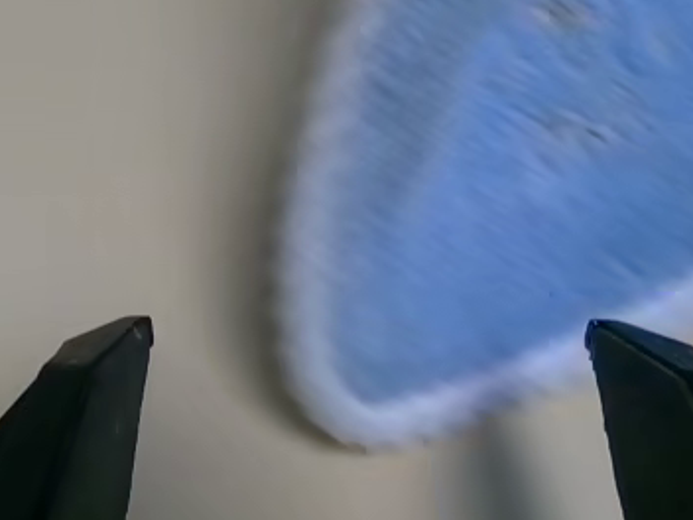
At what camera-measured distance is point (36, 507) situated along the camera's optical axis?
0.076 meters

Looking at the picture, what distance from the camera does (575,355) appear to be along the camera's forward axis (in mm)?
150

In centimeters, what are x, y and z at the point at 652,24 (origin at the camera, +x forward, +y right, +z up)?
(20.6, 7.9, 6.1)

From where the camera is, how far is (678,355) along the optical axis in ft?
0.338

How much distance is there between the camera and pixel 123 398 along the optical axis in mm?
106

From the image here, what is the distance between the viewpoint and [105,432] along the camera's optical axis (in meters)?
0.098

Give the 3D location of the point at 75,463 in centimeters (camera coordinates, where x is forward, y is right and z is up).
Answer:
(8.6, -3.1, -2.3)

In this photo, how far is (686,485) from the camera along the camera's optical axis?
0.301ft

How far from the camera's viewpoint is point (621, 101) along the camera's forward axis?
0.623 ft

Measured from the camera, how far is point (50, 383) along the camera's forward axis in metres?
0.093

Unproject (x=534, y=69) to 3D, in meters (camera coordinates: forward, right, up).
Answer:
(0.191, 0.045, 0.046)

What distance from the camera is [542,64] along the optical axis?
0.192m
